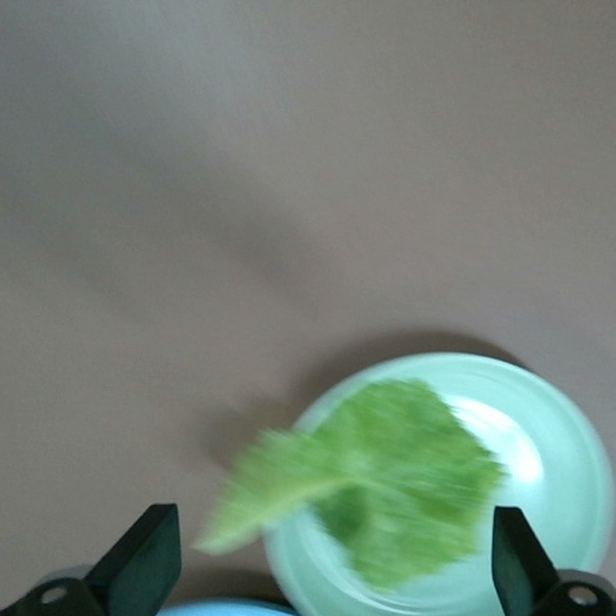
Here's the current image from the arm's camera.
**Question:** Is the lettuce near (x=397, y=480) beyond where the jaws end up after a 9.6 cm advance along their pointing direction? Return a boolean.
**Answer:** True

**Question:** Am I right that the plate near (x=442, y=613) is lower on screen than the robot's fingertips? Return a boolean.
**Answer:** True.

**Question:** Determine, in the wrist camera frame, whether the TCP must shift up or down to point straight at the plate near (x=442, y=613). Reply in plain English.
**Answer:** In the camera picture, the jaws need to travel toward the plate near (x=442, y=613) by going down.

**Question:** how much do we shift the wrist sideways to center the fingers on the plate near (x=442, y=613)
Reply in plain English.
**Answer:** Centering the tool tip on the plate near (x=442, y=613) calls for a sideways translation of 5.6 cm to the right.

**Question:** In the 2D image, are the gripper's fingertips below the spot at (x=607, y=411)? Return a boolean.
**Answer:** True.

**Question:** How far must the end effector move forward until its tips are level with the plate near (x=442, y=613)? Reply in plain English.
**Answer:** The plate near (x=442, y=613) lies ahead of the gripper tips, along the gripper axis, by 15.9 cm.

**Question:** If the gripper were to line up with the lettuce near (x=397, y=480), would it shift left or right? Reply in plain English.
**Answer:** To grasp the lettuce near (x=397, y=480), the jaws have to slide right.

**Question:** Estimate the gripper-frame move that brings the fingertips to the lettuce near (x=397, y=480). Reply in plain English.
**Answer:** Measured from the fingertips in gripper coordinates, the lettuce near (x=397, y=480) lies 2.6 cm to the right, 3.6 cm down and 14.4 cm forward.

